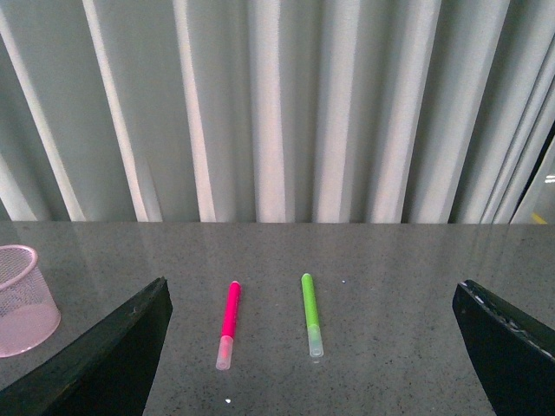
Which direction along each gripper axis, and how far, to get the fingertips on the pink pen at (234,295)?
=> Left 6.8 cm, down 26.6 cm and forward 27.8 cm.
